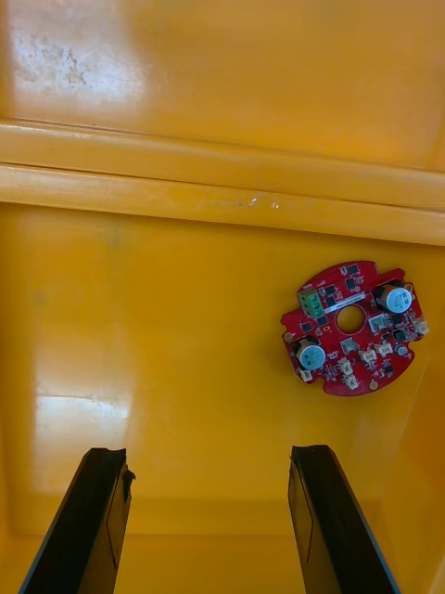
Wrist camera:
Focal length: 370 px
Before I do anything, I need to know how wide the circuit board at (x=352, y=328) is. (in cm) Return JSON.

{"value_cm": 8.9}

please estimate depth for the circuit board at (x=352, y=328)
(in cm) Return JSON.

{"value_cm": 23.9}

